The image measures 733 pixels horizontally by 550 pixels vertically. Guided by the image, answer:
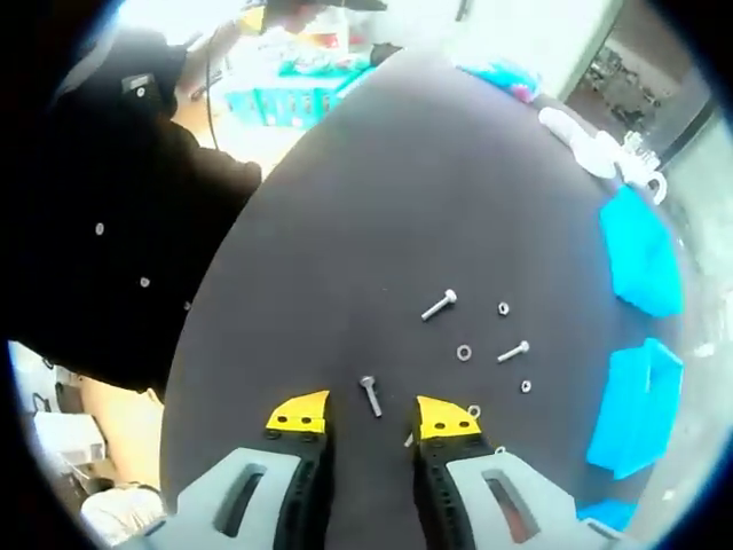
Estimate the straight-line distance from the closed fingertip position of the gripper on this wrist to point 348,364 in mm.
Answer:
31

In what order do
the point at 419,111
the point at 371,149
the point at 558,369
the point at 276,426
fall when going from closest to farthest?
1. the point at 276,426
2. the point at 558,369
3. the point at 371,149
4. the point at 419,111

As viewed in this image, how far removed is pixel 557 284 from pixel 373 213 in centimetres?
15.5

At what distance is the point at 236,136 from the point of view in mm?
1121

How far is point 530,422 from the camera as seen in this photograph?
0.414 feet

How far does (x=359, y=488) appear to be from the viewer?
0.11 m

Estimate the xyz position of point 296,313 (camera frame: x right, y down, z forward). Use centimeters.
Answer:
(-5.0, 1.8, 13.9)

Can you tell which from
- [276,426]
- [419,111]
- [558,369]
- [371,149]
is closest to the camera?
[276,426]

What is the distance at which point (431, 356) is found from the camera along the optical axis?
13.7 centimetres

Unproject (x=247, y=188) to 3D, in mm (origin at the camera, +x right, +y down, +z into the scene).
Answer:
(-186, -134, 289)

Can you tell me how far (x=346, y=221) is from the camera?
0.523ft

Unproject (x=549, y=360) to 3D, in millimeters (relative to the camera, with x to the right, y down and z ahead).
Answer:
(124, 56, 140)

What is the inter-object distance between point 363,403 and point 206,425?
112 mm

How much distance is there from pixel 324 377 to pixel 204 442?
0.354 feet

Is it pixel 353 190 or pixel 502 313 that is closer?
pixel 502 313

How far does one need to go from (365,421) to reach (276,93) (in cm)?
140.5

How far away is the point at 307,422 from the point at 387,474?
77mm

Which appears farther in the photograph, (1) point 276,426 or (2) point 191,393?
(2) point 191,393

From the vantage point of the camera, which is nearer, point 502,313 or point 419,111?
point 502,313

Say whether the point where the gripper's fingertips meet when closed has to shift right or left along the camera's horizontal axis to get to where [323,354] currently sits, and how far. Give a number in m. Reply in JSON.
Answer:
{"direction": "left", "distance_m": 0.043}

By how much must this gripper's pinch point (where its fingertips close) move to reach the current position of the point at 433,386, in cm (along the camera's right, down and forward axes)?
(2.1, 0.6, 0.5)

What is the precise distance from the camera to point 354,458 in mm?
116

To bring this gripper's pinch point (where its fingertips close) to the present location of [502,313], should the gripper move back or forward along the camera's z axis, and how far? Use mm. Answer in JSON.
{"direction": "forward", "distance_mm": 18}

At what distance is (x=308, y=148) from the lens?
0.18 metres

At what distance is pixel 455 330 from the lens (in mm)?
143

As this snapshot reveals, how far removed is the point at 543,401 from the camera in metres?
0.13

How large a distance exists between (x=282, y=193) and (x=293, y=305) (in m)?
0.09
